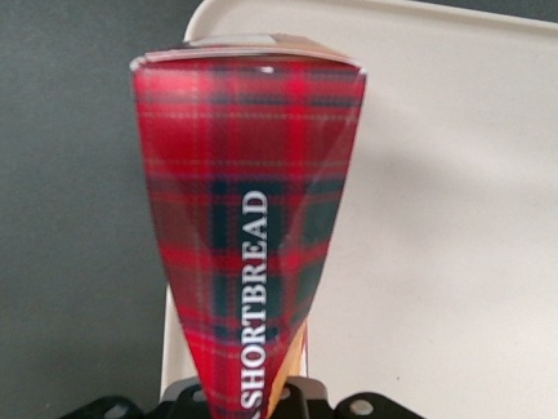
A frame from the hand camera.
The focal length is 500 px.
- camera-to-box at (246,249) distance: 3.9 inches
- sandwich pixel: Not found
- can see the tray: Yes
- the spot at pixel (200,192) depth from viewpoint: 3.7 inches
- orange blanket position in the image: Orange blanket not visible
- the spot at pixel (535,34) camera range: 10.1 inches
